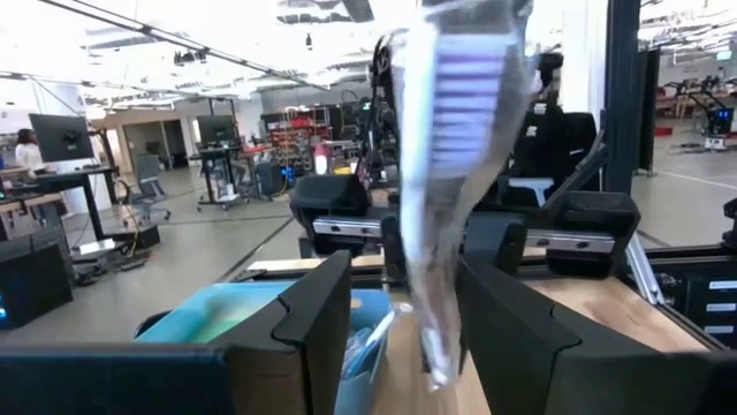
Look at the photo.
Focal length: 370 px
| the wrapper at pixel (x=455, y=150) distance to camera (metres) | 0.07 |
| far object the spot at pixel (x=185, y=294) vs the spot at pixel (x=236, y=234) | spot at pixel (x=236, y=234) |
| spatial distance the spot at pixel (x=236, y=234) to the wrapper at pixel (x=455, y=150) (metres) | 4.64 |
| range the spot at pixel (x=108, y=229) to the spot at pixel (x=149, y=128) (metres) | 1.88 |
